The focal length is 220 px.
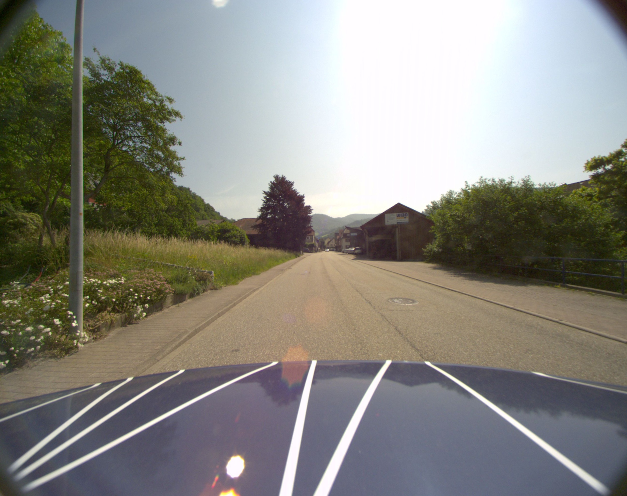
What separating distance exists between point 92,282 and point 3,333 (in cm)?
360

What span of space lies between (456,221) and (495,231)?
4.80m

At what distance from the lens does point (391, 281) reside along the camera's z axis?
11.0 metres

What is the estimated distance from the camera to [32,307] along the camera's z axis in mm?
4018

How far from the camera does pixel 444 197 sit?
19009mm

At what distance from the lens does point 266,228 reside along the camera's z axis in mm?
38611

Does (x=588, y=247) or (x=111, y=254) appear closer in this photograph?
(x=111, y=254)

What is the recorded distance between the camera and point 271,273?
48.4 feet

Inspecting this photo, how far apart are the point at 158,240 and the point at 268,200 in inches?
781

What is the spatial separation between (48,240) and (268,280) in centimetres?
807

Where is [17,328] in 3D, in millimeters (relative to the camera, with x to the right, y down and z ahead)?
(-4403, 1156, 3265)

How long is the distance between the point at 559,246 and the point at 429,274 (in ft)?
20.3

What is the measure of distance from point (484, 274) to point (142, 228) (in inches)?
1015

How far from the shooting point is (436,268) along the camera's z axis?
57.9 feet

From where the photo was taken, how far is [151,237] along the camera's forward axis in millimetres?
18334

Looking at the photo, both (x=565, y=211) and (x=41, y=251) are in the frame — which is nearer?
(x=41, y=251)

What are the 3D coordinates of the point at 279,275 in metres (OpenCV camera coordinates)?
(-2.24, 1.56, 13.95)

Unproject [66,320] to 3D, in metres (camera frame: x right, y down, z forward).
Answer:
(-3.76, 1.05, 3.33)

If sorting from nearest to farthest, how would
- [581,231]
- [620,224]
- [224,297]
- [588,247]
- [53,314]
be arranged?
1. [53,314]
2. [224,297]
3. [588,247]
4. [581,231]
5. [620,224]

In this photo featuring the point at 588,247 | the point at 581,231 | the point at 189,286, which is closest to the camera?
the point at 189,286

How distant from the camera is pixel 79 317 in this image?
358 cm

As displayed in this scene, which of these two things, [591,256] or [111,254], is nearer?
[111,254]

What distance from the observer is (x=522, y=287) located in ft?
30.2
